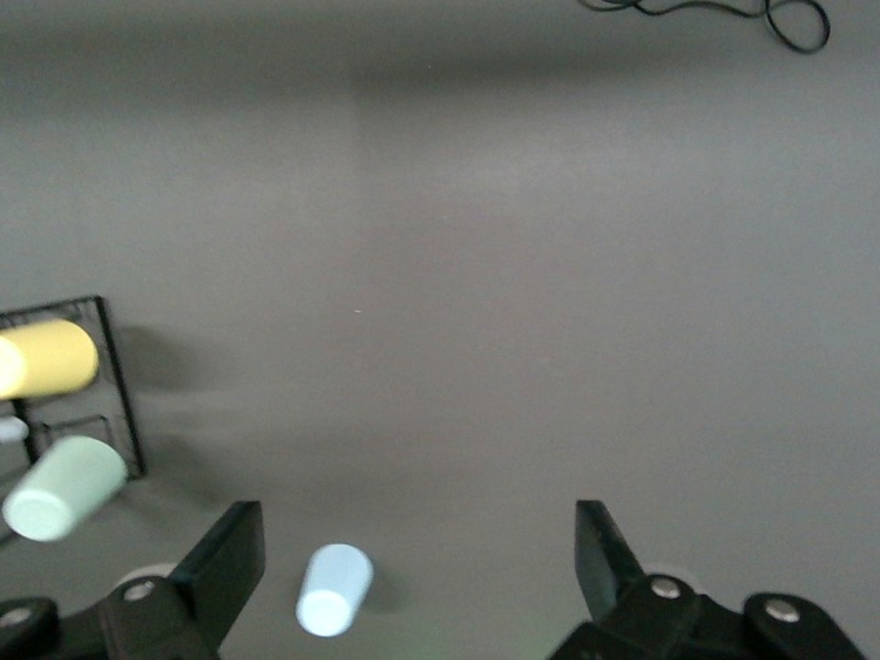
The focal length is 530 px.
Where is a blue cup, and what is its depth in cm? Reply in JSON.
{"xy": [334, 587], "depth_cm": 59.2}
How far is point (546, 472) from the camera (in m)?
0.65
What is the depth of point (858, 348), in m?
0.62
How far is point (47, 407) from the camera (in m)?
0.64
